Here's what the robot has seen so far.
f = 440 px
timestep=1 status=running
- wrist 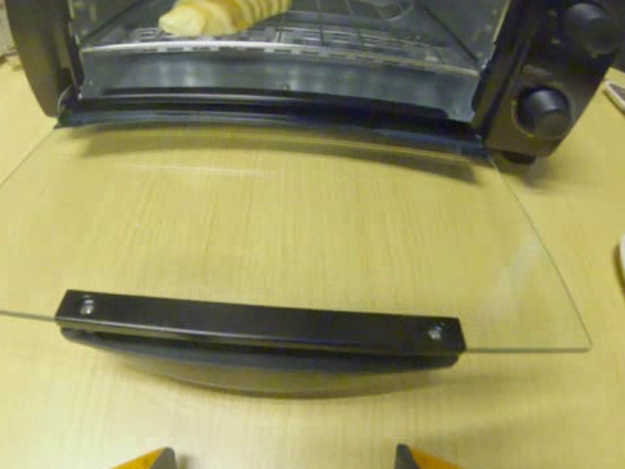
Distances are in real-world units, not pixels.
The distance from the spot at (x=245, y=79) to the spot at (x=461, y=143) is 5.6 inches.
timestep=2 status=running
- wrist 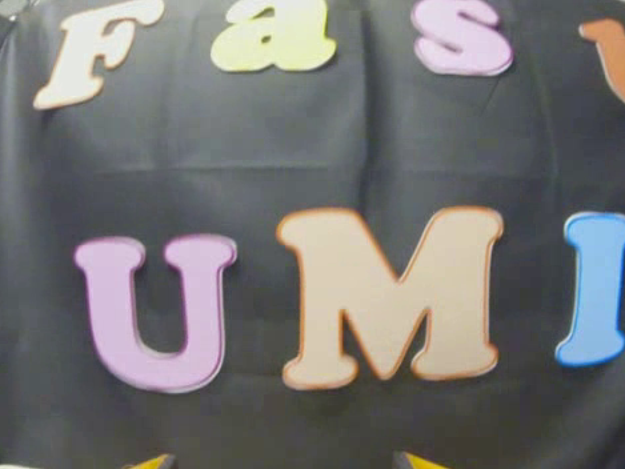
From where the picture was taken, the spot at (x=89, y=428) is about 26.1 inches away.
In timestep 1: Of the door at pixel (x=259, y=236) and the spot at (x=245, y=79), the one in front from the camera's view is the door at pixel (x=259, y=236).
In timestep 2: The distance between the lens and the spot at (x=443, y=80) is 28.2 inches.
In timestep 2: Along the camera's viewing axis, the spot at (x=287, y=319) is 26.6 inches out.
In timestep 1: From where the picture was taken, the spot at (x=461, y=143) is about 10.2 inches away.
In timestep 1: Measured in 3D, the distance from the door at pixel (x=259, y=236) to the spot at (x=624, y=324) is 8.8 inches.
